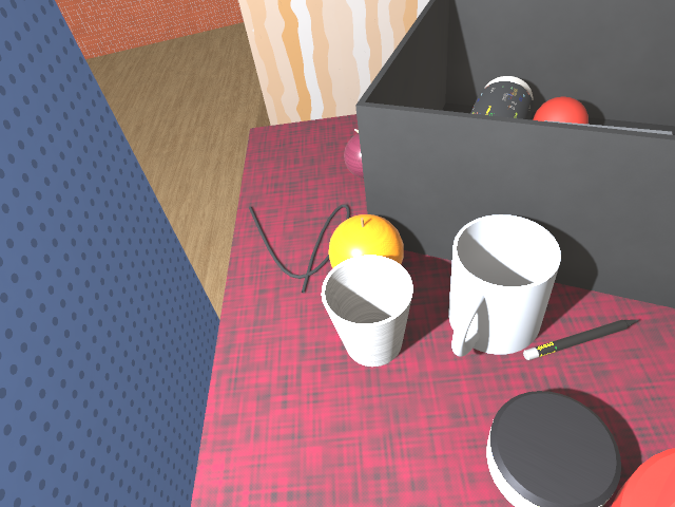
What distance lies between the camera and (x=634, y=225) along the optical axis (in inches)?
15.54

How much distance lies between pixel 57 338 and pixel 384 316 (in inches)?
14.41

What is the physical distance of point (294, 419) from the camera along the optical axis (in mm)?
412

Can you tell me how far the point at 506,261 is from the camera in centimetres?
45.3

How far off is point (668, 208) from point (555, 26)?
0.316 metres

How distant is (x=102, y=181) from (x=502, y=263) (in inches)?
21.14

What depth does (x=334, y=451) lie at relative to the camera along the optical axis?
39.0 cm

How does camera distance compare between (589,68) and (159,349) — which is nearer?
(589,68)

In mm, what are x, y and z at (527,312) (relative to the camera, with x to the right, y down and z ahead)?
(151, 46, 387)

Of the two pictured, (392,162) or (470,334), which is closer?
(470,334)

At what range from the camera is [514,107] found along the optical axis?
0.566 m

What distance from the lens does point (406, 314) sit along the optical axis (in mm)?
393

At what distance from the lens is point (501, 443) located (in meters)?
0.344

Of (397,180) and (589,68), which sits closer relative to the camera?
(397,180)

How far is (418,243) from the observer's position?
0.512 metres

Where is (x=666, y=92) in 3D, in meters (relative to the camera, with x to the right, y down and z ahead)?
(0.394, -0.193, 0.586)

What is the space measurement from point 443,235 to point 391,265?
9.9 cm
